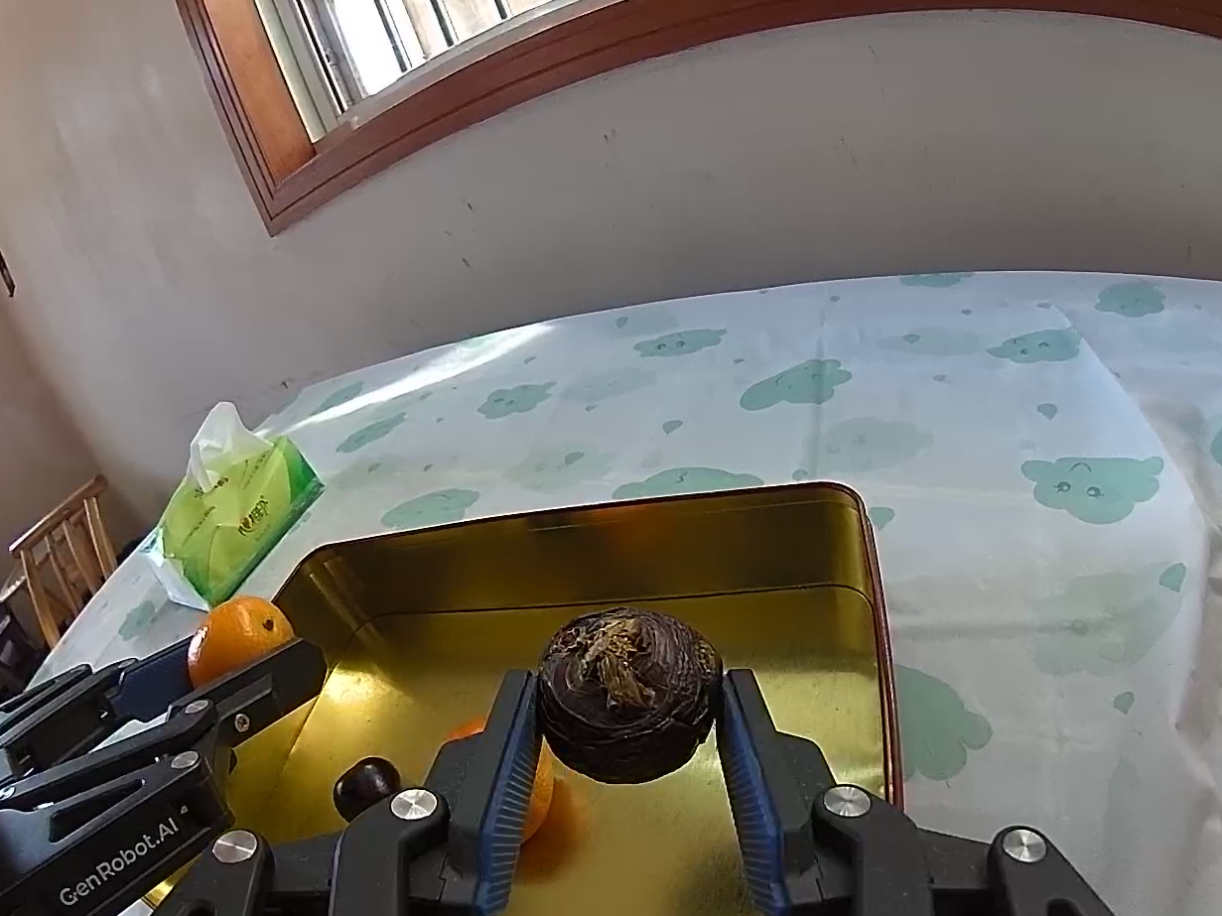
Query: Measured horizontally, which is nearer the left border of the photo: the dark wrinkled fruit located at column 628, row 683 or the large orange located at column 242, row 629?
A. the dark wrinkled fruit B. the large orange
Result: B
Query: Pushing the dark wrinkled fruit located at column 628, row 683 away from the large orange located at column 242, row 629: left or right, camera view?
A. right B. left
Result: A
